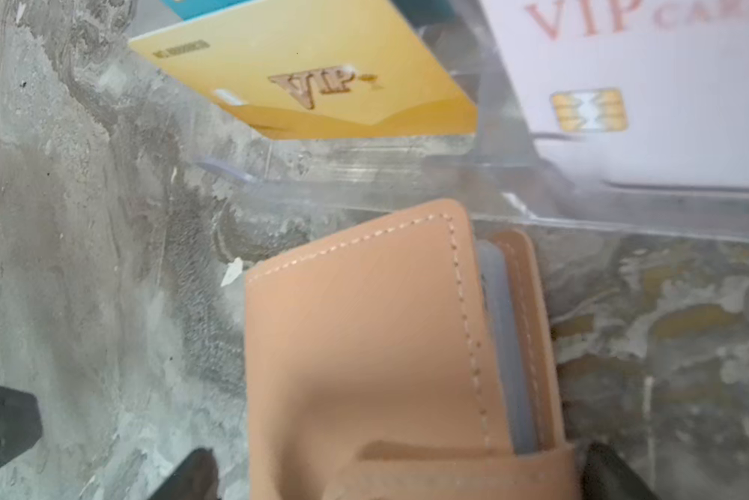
Which direction along each gripper axis, and how far, to get the fingertips on the tan card holder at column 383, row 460, in metres? No need to be exact.
You'd move 0.00m to the left, 0.01m up and 0.01m back.
